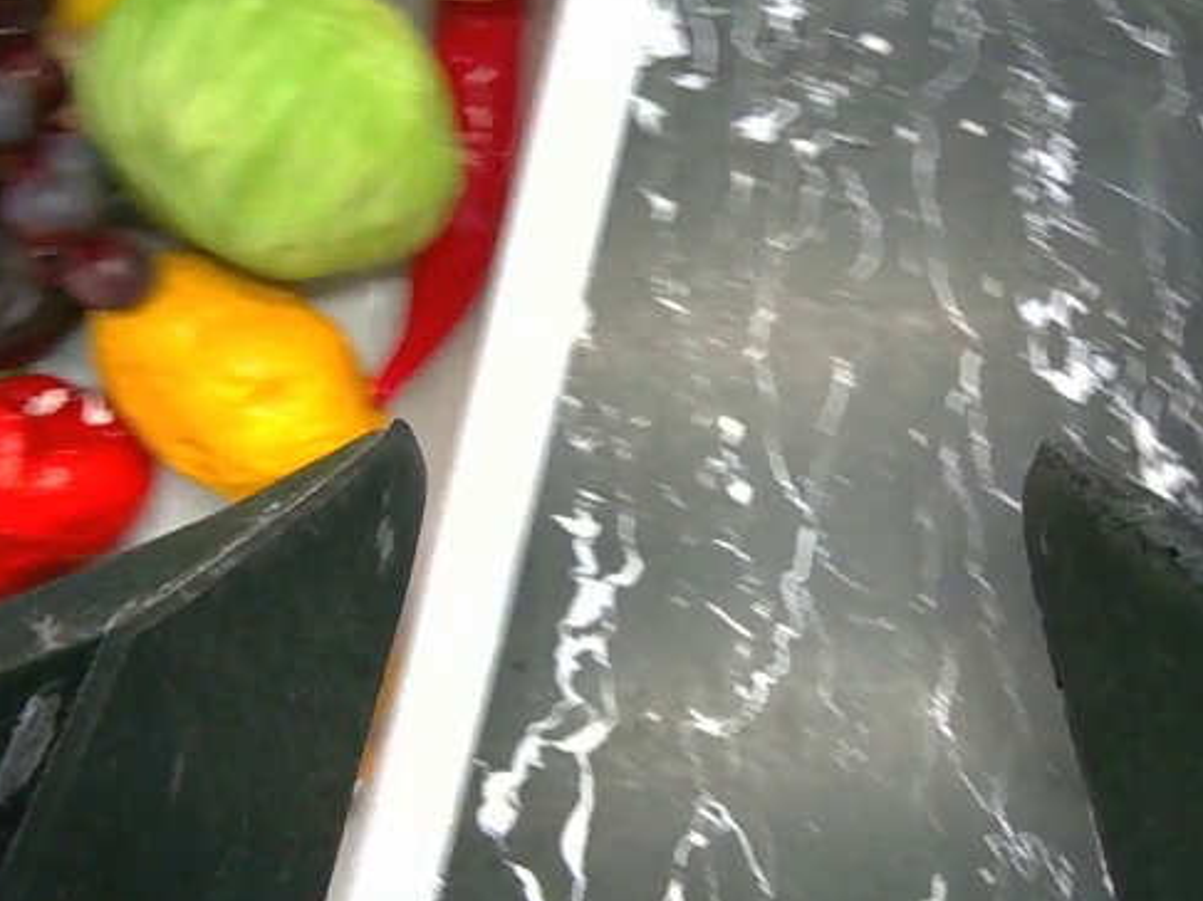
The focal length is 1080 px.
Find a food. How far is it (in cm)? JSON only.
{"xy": [221, 360], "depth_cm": 29.1}
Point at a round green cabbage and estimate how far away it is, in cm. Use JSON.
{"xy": [266, 100], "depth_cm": 26.2}
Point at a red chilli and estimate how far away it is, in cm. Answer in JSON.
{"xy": [476, 30], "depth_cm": 33.7}
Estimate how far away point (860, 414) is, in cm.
38.8
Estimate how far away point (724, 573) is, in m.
0.375
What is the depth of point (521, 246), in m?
0.227
